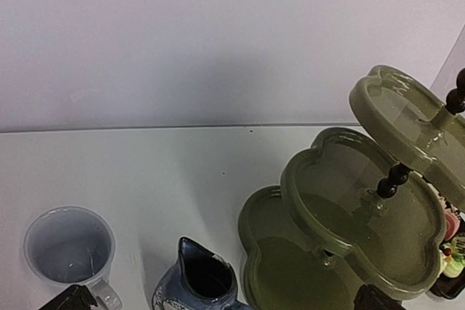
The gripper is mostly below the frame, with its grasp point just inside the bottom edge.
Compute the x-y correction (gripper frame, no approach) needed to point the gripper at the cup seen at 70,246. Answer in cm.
left 16.2 and down 13.0
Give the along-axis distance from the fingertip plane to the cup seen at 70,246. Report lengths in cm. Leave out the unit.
15.4
